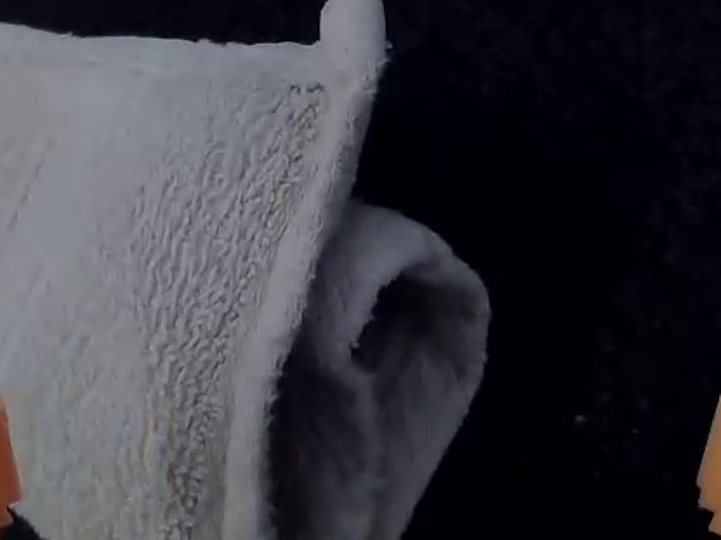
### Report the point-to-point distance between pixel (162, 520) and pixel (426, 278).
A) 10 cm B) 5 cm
B)

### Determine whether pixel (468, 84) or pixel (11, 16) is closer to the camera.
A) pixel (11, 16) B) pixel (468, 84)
B)

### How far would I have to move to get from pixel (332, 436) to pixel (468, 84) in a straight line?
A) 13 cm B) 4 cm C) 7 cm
C)

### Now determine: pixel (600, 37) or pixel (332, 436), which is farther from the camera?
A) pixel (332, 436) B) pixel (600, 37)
B)

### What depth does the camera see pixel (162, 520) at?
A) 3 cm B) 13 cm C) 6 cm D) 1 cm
B)

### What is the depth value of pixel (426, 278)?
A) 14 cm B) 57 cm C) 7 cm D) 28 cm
A)

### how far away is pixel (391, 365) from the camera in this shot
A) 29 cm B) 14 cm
B)

